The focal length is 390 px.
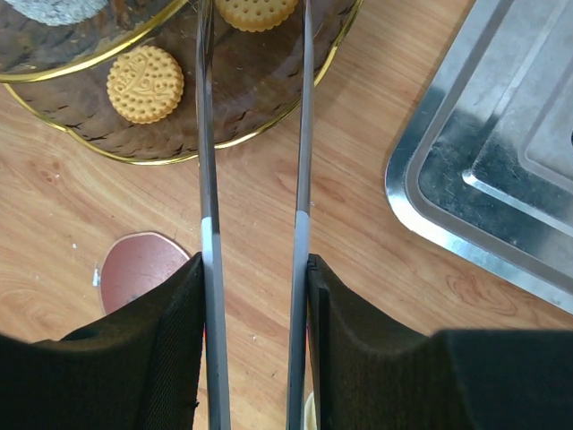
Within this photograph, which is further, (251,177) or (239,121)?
(251,177)

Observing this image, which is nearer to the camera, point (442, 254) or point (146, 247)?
point (442, 254)

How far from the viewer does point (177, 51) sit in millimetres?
245

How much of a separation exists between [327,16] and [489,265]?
172 millimetres

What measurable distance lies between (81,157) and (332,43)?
0.18 meters

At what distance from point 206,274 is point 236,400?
17.9 cm

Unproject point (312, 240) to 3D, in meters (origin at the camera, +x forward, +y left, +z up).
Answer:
(0.250, -0.017, -0.016)

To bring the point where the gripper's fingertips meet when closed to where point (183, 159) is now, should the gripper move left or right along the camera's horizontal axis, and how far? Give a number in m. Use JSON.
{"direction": "left", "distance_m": 0.049}

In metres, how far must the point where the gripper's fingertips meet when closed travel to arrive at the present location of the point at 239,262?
0.11

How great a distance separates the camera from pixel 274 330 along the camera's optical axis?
0.26m

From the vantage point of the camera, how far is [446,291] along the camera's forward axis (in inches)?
9.57

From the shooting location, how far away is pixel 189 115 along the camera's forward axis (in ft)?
0.81

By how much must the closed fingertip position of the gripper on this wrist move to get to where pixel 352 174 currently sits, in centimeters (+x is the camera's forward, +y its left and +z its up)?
(9.4, -5.2, 4.4)

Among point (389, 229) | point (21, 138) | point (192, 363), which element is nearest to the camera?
point (192, 363)

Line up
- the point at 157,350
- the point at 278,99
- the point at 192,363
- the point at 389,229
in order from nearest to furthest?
the point at 157,350
the point at 192,363
the point at 278,99
the point at 389,229

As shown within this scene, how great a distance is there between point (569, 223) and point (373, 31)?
16.3cm

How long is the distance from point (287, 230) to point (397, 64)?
122 mm

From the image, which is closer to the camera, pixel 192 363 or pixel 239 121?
pixel 192 363

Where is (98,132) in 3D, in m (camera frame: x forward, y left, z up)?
(0.234, 0.116, 0.051)

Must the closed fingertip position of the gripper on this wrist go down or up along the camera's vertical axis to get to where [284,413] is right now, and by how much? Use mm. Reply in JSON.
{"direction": "down", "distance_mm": 117}

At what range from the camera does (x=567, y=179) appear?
0.748ft

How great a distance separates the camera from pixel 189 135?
240mm

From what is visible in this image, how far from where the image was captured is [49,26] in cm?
13.2

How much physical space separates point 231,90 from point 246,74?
14 millimetres

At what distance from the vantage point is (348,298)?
0.10m

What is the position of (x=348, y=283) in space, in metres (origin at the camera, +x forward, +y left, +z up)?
(0.250, -0.040, -0.044)

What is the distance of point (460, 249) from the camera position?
0.762ft
